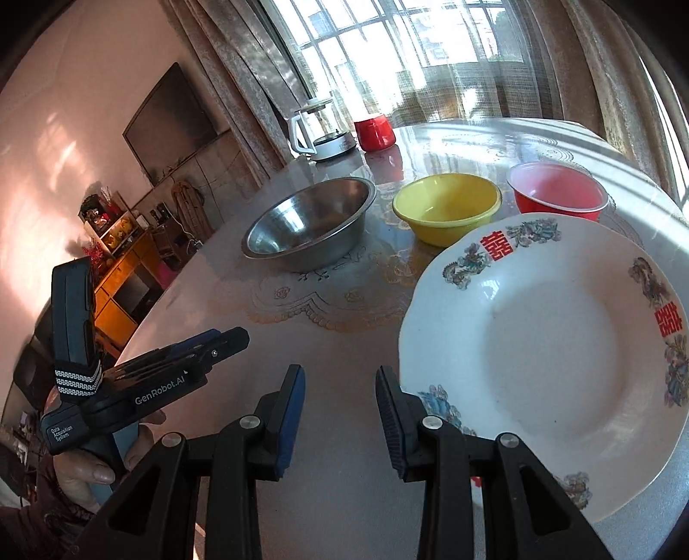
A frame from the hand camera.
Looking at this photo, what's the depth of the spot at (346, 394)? ~18.3 cm
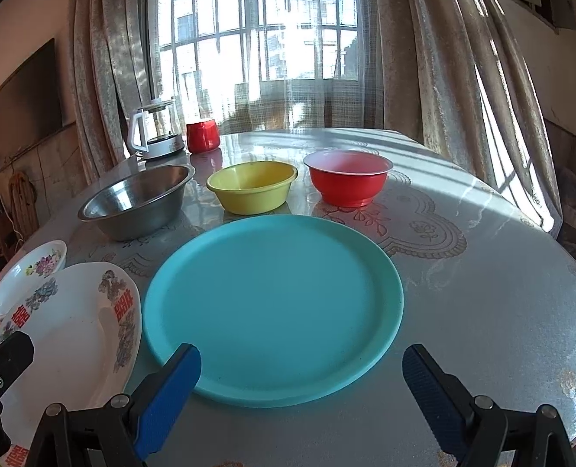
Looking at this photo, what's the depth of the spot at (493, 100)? ~76.3 cm
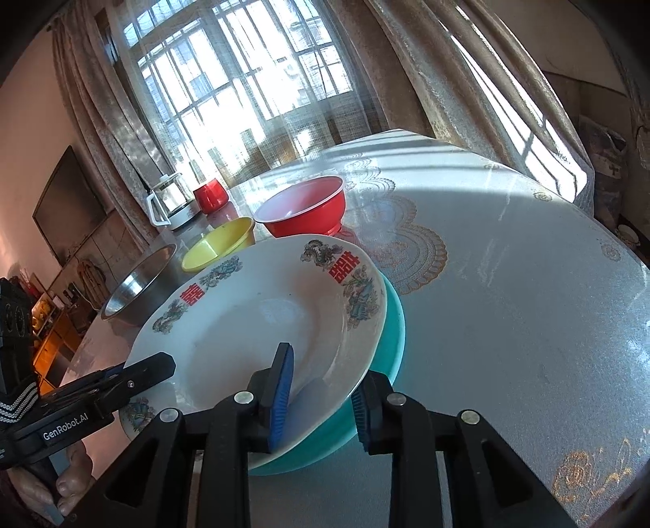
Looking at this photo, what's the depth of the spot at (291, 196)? ~32.1 cm
